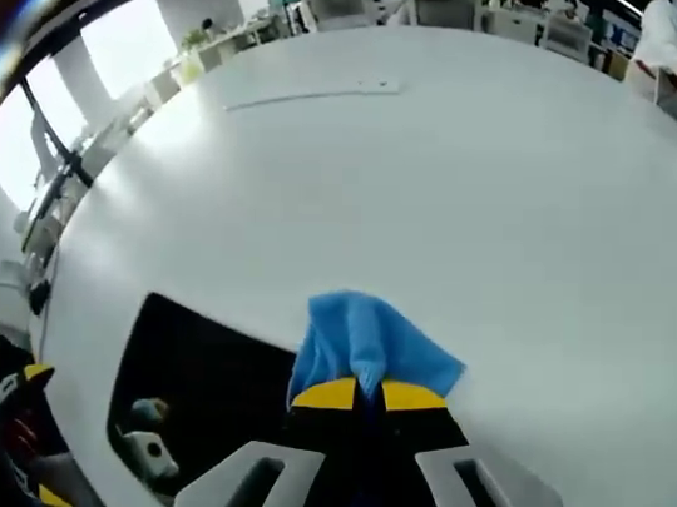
Operator: What's the distance to the cloth located at (367, 338) from the camera position? A rough figure will do. Spell it out.
Robot: one hundred fourteen millimetres
Operator: Give an estimate of the distance between pixel (192, 229) and the cloth located at (367, 338). A rough figure will do. Spell it out.
Robot: two hundred one millimetres
Operator: Estimate how far from the lens pixel (344, 199) is. A rough figure will do. Spell it out.
Robot: two hundred four millimetres
Operator: Which object has the greater depth, pixel (429, 49) or pixel (211, 234)?
Robot: pixel (429, 49)
Operator: Report the depth value at pixel (505, 440). A rough figure will do. Spell it out.
Robot: ninety-four millimetres
